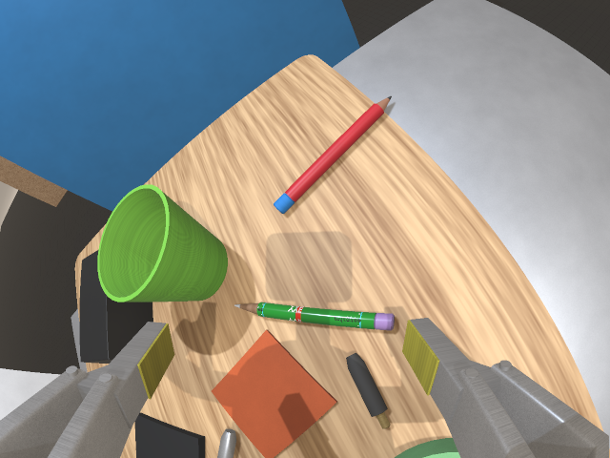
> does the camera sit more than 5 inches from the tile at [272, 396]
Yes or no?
Yes
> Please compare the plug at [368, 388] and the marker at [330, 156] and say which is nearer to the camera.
The plug
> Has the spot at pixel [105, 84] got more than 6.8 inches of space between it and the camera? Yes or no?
Yes
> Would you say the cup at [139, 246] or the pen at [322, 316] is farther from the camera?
The cup
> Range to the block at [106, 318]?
About 7.8 inches
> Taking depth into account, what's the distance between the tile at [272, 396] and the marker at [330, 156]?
About 7.0 inches
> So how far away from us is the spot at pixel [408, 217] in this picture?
About 7.5 inches
